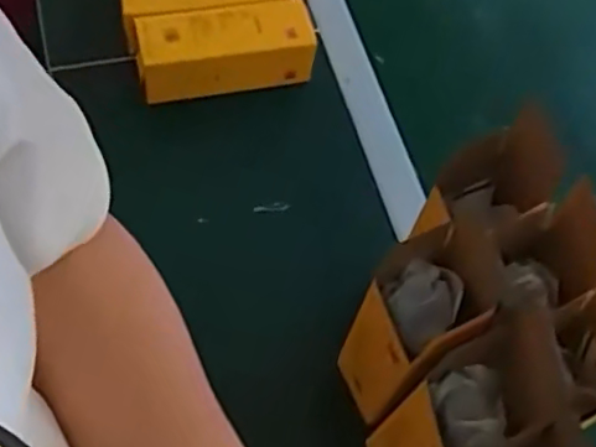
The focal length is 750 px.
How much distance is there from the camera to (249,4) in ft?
2.556

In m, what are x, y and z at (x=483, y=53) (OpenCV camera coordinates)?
(0.289, -0.264, 1.194)

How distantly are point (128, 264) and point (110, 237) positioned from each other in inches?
0.67

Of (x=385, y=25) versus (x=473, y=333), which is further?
(x=385, y=25)

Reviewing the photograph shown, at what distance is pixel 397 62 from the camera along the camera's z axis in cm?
126.6

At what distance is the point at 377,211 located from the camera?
0.794 meters

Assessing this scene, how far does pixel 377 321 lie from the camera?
0.574 m

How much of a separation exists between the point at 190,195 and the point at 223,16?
0.644 ft

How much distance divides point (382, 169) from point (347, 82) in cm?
10.6

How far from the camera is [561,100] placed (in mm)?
1232

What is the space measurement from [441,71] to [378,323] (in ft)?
2.502

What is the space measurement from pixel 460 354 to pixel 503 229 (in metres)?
0.097

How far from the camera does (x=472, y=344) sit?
0.486m

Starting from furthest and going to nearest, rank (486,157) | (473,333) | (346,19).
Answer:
(346,19) → (486,157) → (473,333)

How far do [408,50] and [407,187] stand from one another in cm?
44.6

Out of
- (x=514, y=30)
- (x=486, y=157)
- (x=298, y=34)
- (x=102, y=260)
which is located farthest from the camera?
(x=514, y=30)

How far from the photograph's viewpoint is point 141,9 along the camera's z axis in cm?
75.8

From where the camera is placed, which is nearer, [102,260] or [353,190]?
[102,260]

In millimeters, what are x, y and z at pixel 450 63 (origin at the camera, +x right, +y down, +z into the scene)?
(244, -257, 1228)

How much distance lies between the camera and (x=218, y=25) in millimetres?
762

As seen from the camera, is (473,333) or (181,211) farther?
(181,211)

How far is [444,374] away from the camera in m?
0.491

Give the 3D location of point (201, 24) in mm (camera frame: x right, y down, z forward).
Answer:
(-98, -201, 758)
